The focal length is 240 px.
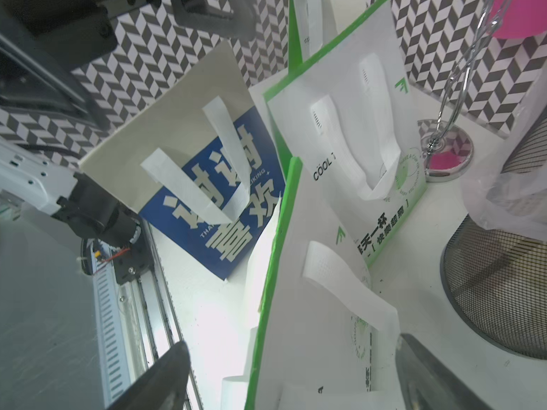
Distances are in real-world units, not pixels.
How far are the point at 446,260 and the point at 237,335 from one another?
340mm

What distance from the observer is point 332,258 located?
17.7 centimetres

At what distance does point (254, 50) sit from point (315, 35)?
35.0 cm

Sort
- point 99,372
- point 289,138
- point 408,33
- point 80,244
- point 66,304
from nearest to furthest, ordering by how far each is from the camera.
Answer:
point 289,138 < point 99,372 < point 66,304 < point 80,244 < point 408,33

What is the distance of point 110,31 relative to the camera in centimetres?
15.4

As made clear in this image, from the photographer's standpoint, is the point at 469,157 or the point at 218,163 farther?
the point at 469,157

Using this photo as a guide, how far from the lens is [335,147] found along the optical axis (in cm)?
28.0

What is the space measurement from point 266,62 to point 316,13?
14.66 inches

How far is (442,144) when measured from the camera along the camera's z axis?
476 millimetres

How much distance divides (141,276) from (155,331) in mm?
108

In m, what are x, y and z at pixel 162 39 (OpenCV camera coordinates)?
(-0.263, -0.367, 0.589)

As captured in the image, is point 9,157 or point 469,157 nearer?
point 9,157

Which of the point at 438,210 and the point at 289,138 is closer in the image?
the point at 289,138

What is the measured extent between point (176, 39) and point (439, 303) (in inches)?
29.72

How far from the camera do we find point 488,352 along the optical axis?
0.303 metres

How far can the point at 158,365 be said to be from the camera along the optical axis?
0.074 meters

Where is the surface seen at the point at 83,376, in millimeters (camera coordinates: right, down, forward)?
(-305, 257, 372)

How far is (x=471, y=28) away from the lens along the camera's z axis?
0.458m

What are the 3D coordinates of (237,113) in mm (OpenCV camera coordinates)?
(-44, -108, 307)

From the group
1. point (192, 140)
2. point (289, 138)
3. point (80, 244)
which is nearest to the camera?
point (289, 138)

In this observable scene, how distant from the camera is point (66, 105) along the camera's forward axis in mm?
115

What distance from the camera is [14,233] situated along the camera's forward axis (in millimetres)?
571

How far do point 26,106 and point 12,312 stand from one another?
563 mm
